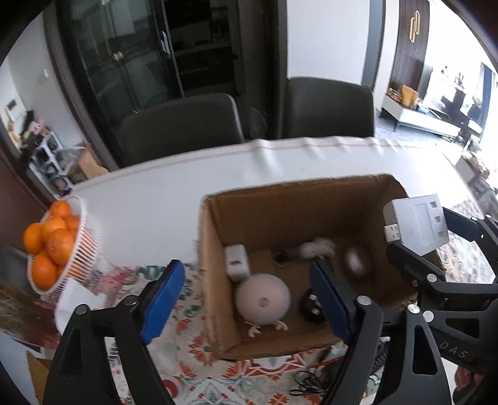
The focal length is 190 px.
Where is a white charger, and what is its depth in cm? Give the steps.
Pixel: (237, 262)
Opposite edges: (233, 244), (240, 280)
Apparent span = sqrt((240 - 233)^2 + (280 - 244)^2) = 37 px
Real span: about 5.1 cm
Depth = focal length * real span / apparent span = 190 * 5.1 / 37 = 26.2 cm
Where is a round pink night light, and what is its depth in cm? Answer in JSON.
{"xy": [263, 299], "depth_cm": 22.1}
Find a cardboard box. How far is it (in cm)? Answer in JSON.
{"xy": [280, 218], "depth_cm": 23.1}
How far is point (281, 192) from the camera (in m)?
0.19
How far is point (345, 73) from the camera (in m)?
0.97
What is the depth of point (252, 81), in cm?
121.7
